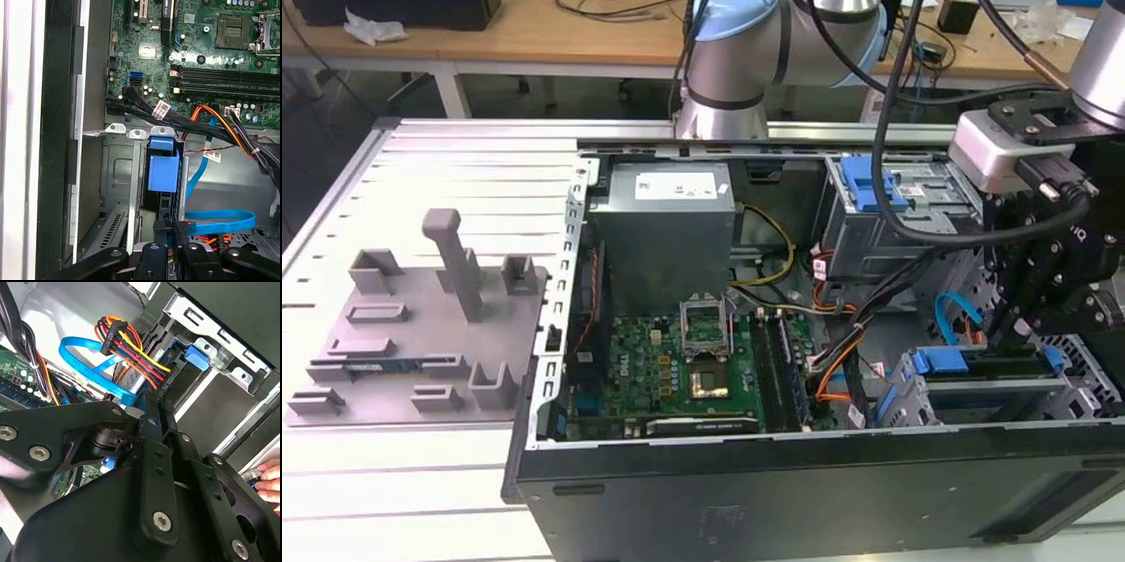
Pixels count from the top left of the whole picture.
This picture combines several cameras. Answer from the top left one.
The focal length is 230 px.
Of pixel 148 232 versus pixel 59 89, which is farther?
pixel 148 232

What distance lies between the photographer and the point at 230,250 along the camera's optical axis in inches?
4.16

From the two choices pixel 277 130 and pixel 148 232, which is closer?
pixel 148 232

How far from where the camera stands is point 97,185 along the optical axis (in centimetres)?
30.8

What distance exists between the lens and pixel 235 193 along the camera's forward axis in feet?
1.050

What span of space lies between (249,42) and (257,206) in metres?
0.225

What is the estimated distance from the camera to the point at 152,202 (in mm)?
176

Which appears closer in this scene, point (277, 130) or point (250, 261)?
point (250, 261)

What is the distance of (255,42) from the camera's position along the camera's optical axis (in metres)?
0.288

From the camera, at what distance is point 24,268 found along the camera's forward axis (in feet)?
1.181

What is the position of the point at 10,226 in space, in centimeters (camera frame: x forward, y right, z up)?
(35.7, -19.5, -13.1)

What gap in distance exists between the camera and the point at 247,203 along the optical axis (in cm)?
31.9

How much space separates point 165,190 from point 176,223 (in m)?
0.026

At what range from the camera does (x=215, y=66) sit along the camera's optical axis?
0.297 meters

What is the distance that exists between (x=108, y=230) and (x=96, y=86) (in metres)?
0.163

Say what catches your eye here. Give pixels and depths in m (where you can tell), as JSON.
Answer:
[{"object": "blue data cable", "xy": [226, 226]}, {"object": "motherboard", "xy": [232, 58], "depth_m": 0.294}, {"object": "small white cable tags", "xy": [161, 108]}, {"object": "bright-blue latch", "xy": [162, 169], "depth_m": 0.169}]

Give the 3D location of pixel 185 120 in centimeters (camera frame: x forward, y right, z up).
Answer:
(23.6, 4.7, 2.0)

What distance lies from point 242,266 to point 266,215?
263 millimetres
